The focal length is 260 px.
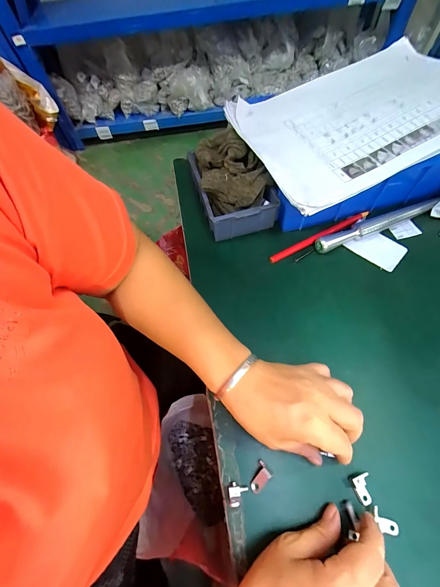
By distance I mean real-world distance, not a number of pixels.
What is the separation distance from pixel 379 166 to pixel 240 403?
0.30 meters

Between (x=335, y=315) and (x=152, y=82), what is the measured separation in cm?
250.4

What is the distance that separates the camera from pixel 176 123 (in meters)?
1.96

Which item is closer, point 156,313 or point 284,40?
point 156,313

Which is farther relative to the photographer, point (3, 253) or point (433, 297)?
point (433, 297)

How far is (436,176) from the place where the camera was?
1.182 ft

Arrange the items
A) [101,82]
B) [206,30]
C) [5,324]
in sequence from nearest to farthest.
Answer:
[5,324] → [206,30] → [101,82]

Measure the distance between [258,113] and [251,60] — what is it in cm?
172.3

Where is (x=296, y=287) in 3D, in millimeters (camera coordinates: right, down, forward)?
(101, -8, 347)

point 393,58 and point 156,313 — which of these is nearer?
point 156,313

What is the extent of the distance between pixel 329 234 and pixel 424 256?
13.1cm

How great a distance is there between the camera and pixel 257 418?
0.22 m

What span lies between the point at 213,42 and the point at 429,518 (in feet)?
7.71

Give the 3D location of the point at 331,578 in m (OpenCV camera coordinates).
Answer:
(0.075, 0.192, 0.178)

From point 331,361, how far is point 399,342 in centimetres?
8.3

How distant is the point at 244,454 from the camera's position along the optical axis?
26.3cm

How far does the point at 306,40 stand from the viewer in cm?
149.1

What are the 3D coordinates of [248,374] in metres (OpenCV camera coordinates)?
(0.026, 0.073, 0.238)

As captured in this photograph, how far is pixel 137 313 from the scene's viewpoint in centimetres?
25.0

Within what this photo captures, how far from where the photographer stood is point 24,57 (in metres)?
1.67

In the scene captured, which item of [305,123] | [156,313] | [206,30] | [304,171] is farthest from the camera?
[206,30]

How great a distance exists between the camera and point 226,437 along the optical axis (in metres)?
0.27

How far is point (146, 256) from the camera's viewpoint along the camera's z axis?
0.28 metres
